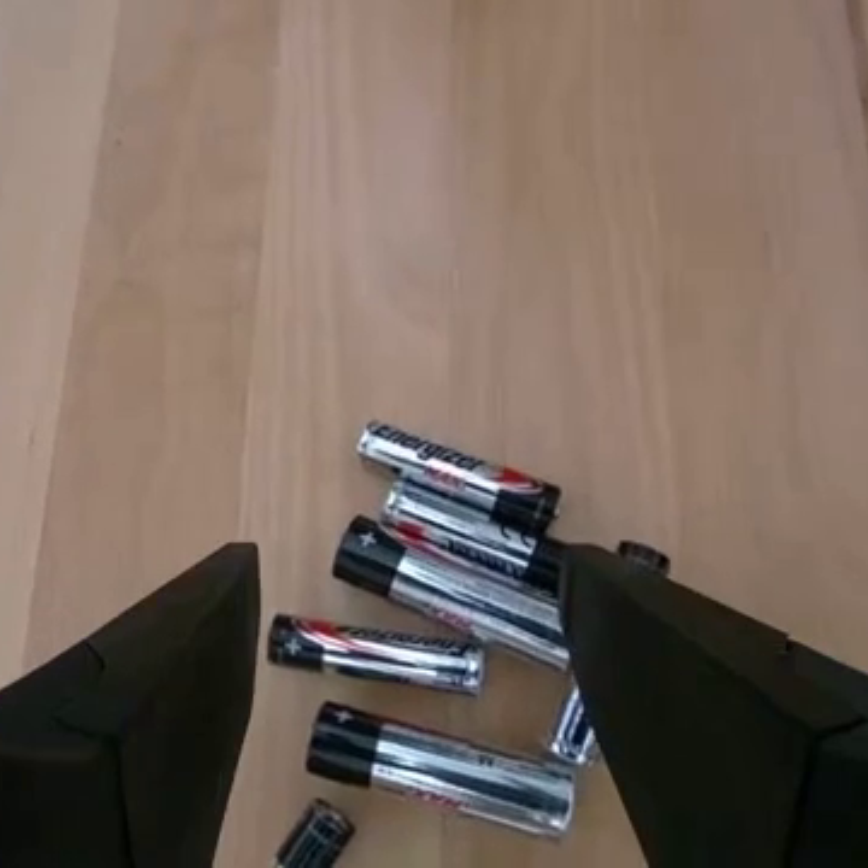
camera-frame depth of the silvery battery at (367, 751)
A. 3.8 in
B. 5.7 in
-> B
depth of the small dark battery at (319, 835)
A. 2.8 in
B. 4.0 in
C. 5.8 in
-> C
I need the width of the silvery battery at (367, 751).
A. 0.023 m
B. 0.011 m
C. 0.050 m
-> B
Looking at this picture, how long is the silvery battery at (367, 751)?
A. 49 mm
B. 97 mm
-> A
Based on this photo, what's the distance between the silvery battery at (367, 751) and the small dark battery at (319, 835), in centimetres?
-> 1.9 cm
